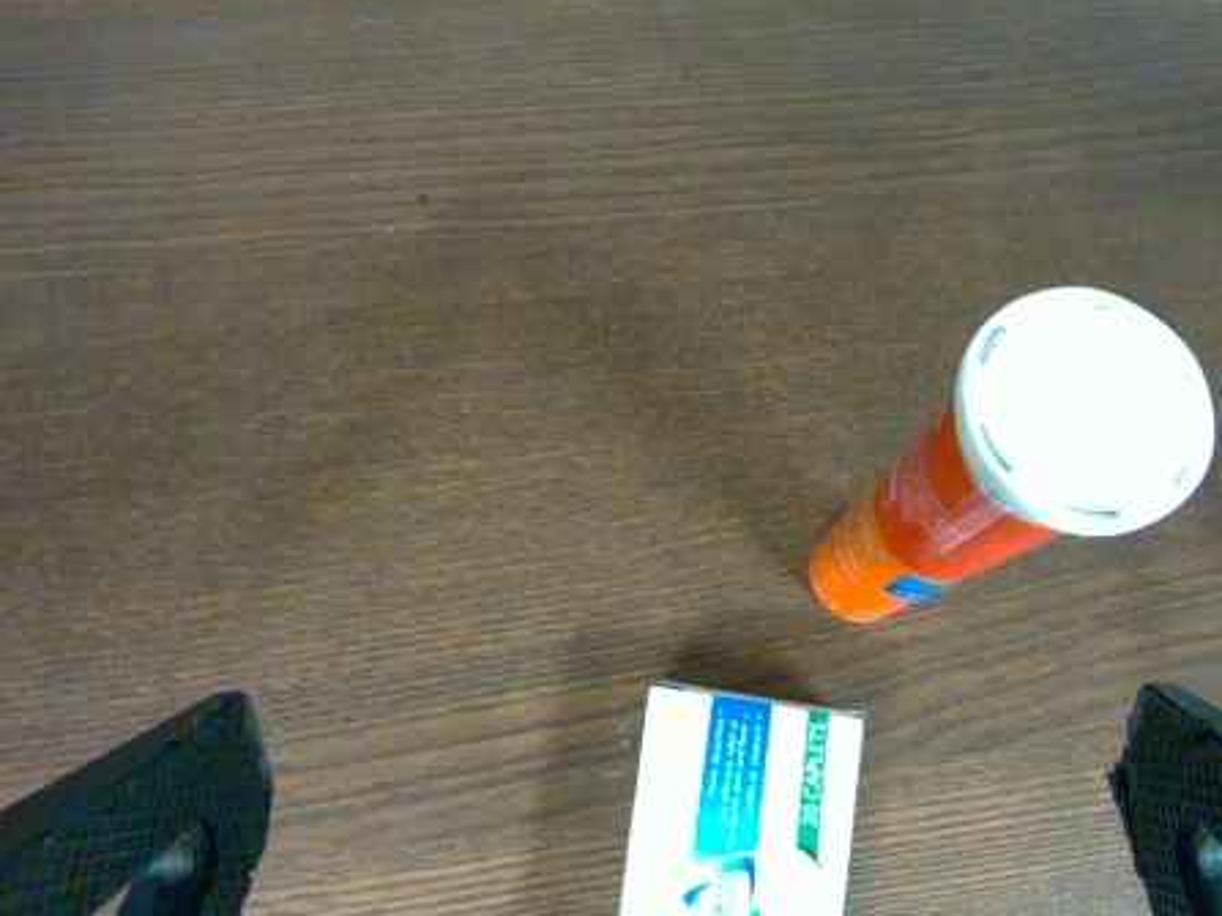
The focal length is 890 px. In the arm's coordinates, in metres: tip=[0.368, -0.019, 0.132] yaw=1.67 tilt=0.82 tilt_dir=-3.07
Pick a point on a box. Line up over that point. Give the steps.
Box: pixel (744, 802)
Going straight down, the gripper lands at: (680, 750)
Error right in the image ≈ 0.014 m
Error up in the image ≈ -0.011 m
Image right, in the arm's axes = (cos(yaw), sin(yaw)) = (cos(1.67), sin(1.67)) = (-0.099, 0.995)
Image up, in the arm's axes = (-sin(yaw), cos(yaw)) = (-0.995, -0.099)
Move = error right × image right + error up × image up = 0.014 × (-0.099, 0.995) + (-0.011) × (-0.995, -0.099) = (0.010, 0.015) m
New position = tip + move = (0.368, -0.019) + (0.010, 0.015) = (0.378, -0.004) m
Length of the move = √(0.010² + 0.015²) = 0.018 m
Already lined up (within 0.02 m)? 0.018 < 0.02, so yes
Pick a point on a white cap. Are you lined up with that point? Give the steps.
White cap: pixel (1086, 414)
Going straight down, the gripper lands at: (680, 750)
Error right in the image ≈ 0.050 m
Error up in the image ≈ 0.040 m
Image right, in the arm's axes = (cos(yaw), sin(yaw)) = (cos(1.67), sin(1.67)) = (-0.099, 0.995)
Image up, in the arm's axes = (-sin(yaw), cos(yaw)) = (-0.995, -0.099)
Move = error right × image right + error up × image up = 0.050 × (-0.099, 0.995) + 0.040 × (-0.995, -0.099) = (-0.045, 0.046) m
New position = tip + move = (0.368, -0.019) + (-0.045, 0.046) = (0.323, 0.027) m
Length of the move = √((-0.045)² + 0.046²) = 0.064 m
Lined up (within 0.02 m)? 0.064 ≥ 0.02, so no
